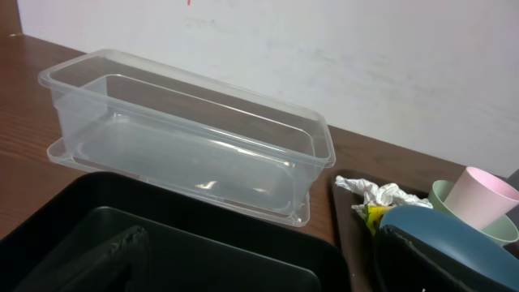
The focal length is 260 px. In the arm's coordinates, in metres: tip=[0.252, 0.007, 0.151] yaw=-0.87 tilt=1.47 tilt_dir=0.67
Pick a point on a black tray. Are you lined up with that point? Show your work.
Black tray: at (203, 235)
Spot straight below the gripper: below the image
Error right in the image: about -0.015 m
Error up in the image: about 0.121 m
Image right, in the arm's axes = (cos(yaw), sin(yaw)) = (cos(-0.87), sin(-0.87)) = (0.645, -0.764)
Image up, in the arm's axes = (-sin(yaw), cos(yaw)) = (0.764, 0.645)
Move = error right * image right + error up * image up = -0.015 * (0.645, -0.764) + 0.121 * (0.764, 0.645) = (0.083, 0.090) m
Goal = tip + move = (0.252, 0.007) + (0.083, 0.090) = (0.335, 0.097) m
Distance to move = sqrt(0.083^2 + 0.090^2) = 0.122 m
Lined up (within 0.02 m)? 0.122 >= 0.02, so no
